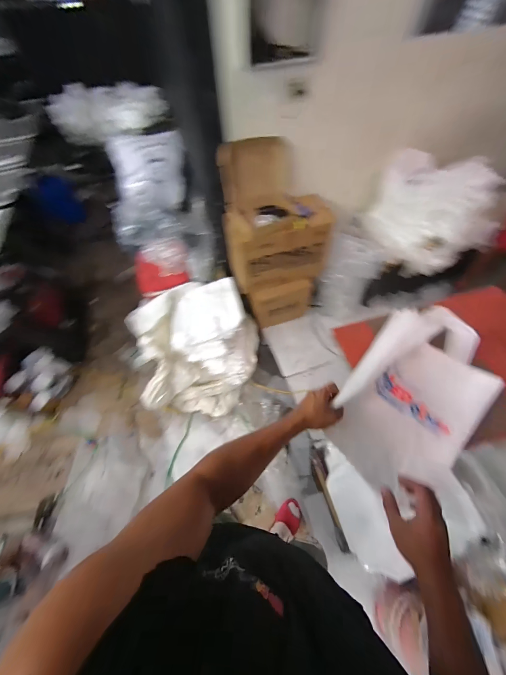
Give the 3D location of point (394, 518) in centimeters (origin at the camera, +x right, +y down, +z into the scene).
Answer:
(23.5, 30.1, 41.2)

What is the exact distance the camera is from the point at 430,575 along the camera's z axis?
366 millimetres

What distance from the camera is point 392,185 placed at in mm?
1361

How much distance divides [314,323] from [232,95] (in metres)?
1.28

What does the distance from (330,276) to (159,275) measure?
1.15 m

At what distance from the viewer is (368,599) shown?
1.06 m

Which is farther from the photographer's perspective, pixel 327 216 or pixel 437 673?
pixel 327 216

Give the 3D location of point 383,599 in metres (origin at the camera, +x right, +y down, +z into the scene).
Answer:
(0.497, 0.994, 0.943)

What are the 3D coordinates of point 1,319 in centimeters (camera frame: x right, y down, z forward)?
(-165.3, -11.6, 163.4)

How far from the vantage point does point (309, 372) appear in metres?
1.63

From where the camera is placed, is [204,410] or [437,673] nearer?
[437,673]

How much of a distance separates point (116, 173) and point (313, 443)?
2.32 metres

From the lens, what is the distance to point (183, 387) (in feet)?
4.87

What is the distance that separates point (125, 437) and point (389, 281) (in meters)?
1.89

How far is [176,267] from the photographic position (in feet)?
5.99

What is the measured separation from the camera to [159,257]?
1.67 meters

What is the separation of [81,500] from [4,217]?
165.1cm

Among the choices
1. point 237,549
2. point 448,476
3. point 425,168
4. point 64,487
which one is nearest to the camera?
point 237,549

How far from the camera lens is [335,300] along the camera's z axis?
1721 millimetres

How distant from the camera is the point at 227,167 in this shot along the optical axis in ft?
3.71

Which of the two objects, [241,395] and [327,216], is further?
[241,395]

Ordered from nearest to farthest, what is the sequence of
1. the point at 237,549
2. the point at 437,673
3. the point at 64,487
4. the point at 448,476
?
the point at 437,673
the point at 237,549
the point at 448,476
the point at 64,487

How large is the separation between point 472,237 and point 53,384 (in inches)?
101.01
